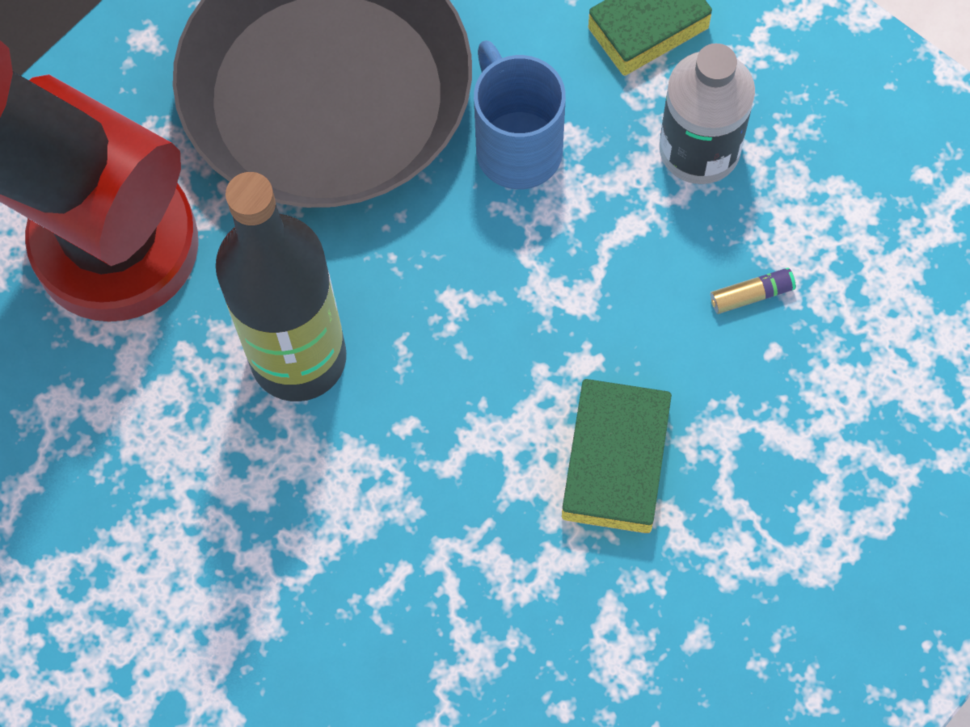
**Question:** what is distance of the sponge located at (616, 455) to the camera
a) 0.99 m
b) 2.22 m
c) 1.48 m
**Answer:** c)

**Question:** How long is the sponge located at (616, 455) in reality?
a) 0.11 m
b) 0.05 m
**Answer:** a)

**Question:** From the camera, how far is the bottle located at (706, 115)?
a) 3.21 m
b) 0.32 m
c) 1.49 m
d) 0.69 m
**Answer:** c)

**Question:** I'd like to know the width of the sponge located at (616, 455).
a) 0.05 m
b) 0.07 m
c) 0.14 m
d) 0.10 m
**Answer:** b)

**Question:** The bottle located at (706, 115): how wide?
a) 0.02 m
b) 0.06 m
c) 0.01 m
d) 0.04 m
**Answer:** b)

